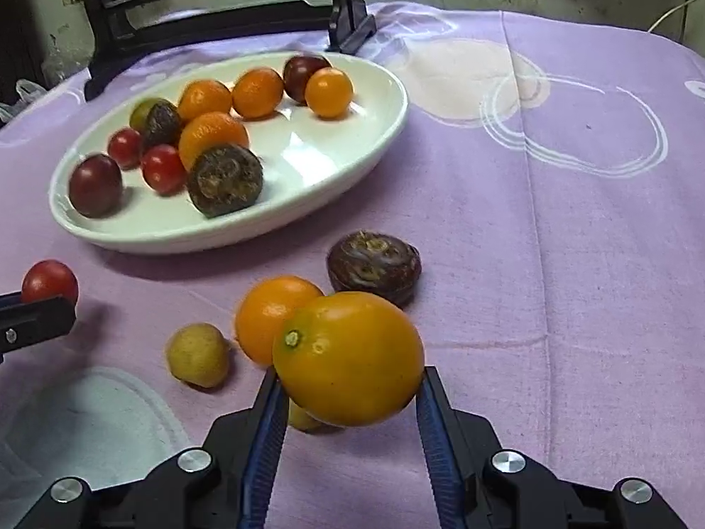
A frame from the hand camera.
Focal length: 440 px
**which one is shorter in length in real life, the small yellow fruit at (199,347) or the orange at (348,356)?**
the small yellow fruit

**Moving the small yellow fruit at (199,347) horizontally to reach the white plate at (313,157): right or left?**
right

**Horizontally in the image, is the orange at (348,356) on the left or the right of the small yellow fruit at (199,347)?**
right

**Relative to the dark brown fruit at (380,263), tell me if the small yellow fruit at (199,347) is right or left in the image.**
left

